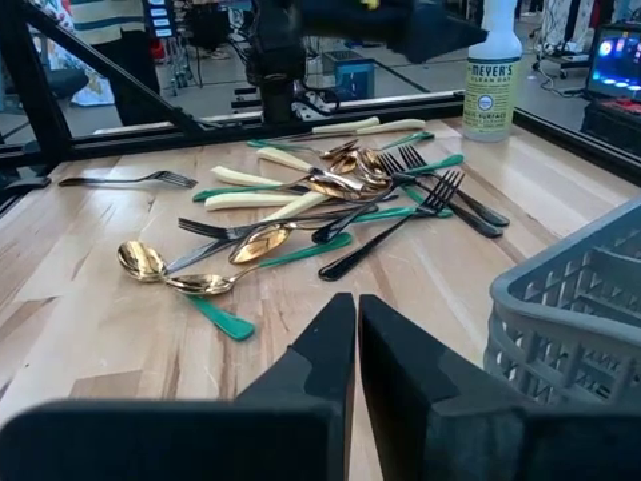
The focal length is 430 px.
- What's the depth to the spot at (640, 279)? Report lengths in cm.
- 14.8 cm
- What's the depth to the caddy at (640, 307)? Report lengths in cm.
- 15.3 cm
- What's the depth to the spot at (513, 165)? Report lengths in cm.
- 54.7 cm
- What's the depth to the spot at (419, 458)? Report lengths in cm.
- 6.3 cm
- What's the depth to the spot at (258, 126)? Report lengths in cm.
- 70.7 cm
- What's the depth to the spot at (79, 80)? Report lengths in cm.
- 296.7 cm
